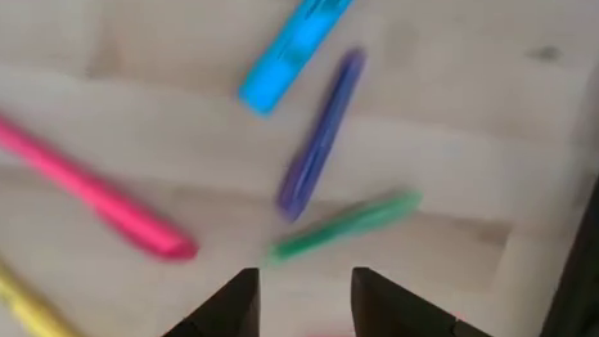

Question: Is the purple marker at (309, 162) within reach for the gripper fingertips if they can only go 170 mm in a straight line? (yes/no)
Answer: yes

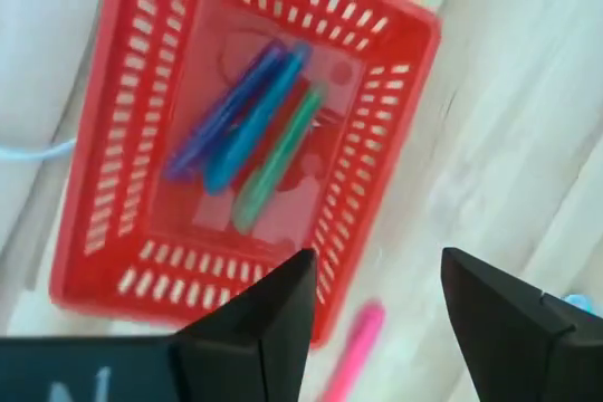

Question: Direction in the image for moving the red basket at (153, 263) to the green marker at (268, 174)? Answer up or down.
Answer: up

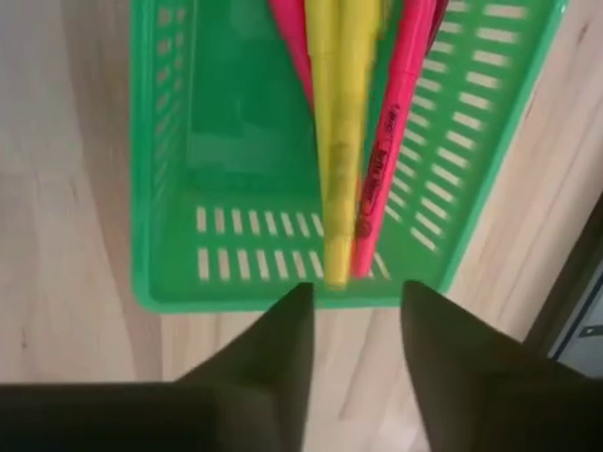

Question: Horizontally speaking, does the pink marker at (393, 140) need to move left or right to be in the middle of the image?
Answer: left

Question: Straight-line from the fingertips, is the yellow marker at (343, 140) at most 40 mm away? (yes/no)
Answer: no

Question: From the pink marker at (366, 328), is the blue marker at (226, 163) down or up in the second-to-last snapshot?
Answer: up

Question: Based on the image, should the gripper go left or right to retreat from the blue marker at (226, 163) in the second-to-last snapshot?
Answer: right

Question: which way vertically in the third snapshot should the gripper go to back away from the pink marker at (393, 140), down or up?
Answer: down

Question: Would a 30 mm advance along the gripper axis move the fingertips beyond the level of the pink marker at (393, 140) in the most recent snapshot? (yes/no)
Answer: no

